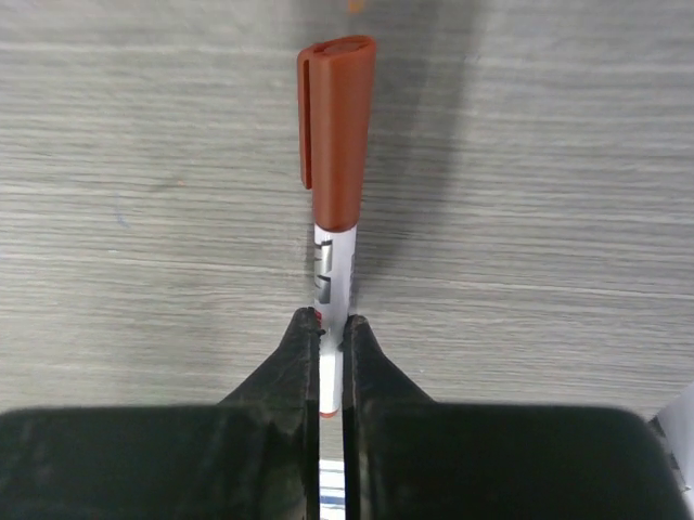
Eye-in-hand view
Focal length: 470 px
1. which is deeper the marker at (333, 272) or the reddish-brown cap at (335, 108)
The marker
2. Identify the one closer to the camera: the point at (665, 368) or the point at (389, 285).
The point at (389, 285)
3. Could you check if the point at (603, 353) is closer to the camera than 30 cm? Reply YES or NO.
YES
4. What distance is the point at (650, 64) from the camera at? Roughly is fine.
10 cm
5. For this image, determine the depth of the point at (401, 319). Roughly is fine.
16 cm
6. What's the range from the camera to the point at (172, 398)? Roughly is fine.
22 cm
7. I'd like to know the distance between the marker at (333, 272) and the reddish-brown cap at (335, 108). Roughly is fine.
4 cm
